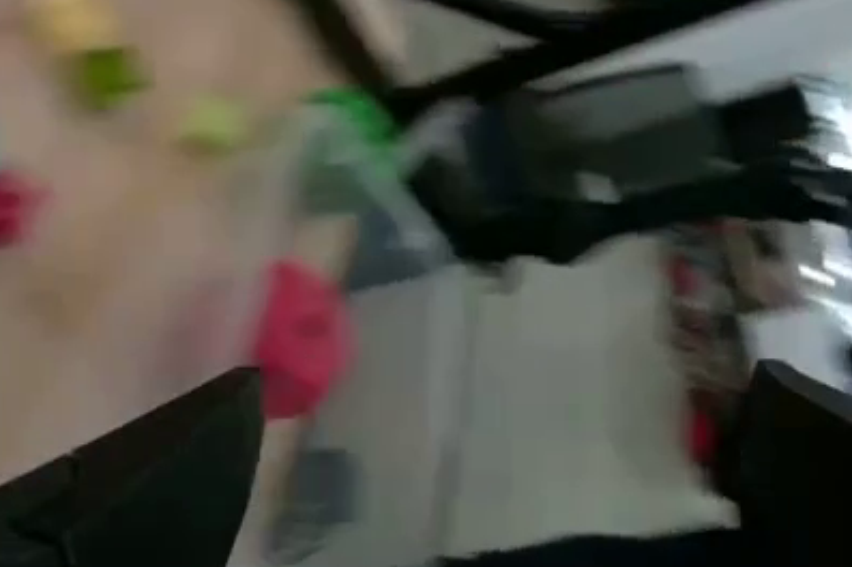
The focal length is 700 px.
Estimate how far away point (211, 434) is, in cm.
8.7
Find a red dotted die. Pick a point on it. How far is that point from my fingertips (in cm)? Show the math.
Where the fingertips would meet: at (502, 392), depth ≈ 11.0 cm
Red dotted die: at (305, 340), depth ≈ 44.0 cm
Forward = object depth - fingertip depth = 44.0 - 11.0 = 33.0 cm
Right of the fingertips ≈ -9.3 cm
Down from the fingertips ≈ 2.5 cm
Distance = sqrt(forward^2 + right^2 + down^2) = sqrt(33.0^2 + (-9.3)^2 + 2.5^2) = 34.4 cm
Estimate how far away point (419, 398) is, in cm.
46.1
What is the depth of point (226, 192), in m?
0.53
